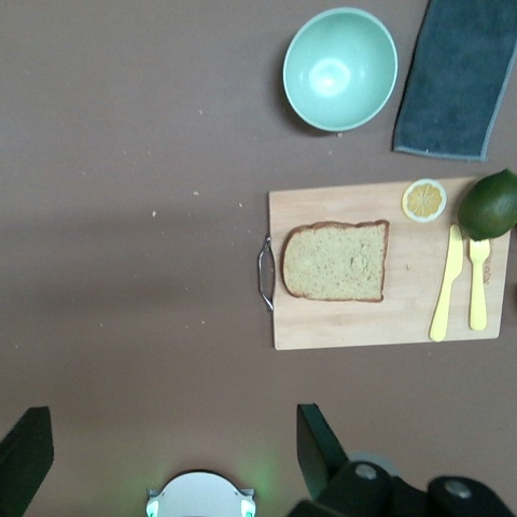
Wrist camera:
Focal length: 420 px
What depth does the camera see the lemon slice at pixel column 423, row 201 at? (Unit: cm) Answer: 55.8 centimeters.
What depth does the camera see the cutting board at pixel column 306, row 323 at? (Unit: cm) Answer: 61.2 centimeters.
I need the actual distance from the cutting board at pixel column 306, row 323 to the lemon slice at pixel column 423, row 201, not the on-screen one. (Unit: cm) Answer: 23.1 centimeters.
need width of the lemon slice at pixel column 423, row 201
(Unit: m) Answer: 0.059 meters.
